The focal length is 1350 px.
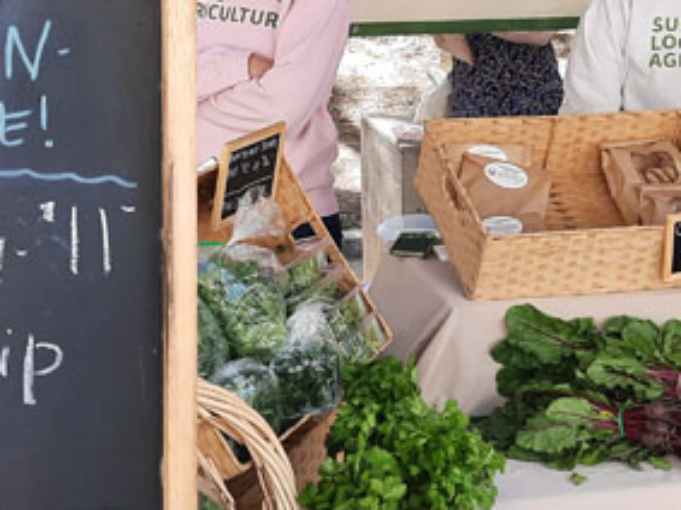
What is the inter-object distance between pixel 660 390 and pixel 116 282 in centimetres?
158

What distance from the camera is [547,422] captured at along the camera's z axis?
2525 millimetres

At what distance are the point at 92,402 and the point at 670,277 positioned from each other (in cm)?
177

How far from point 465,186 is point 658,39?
2.97 ft

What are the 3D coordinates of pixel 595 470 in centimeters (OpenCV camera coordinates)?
(47, 40, 251)

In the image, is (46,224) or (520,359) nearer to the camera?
(46,224)

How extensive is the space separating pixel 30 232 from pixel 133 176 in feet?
0.34

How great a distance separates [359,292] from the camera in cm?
244

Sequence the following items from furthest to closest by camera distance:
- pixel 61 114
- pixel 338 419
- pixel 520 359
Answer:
pixel 520 359, pixel 338 419, pixel 61 114

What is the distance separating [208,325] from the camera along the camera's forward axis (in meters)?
2.18

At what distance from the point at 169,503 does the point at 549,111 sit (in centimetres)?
401

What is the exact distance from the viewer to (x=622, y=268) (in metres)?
2.75

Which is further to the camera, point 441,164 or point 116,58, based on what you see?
point 441,164

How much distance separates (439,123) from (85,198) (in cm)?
188

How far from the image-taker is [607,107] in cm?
357

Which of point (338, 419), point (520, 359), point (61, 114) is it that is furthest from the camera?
point (520, 359)

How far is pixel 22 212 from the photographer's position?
1196 millimetres

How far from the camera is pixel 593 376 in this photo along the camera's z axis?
2.55 meters

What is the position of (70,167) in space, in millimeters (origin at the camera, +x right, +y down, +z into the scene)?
(-240, -78, 1195)

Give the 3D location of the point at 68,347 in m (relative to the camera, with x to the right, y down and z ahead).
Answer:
(-0.25, 0.08, 1.23)

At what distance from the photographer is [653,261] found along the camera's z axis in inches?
109

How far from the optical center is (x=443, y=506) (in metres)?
1.92

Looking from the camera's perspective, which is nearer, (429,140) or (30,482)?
(30,482)
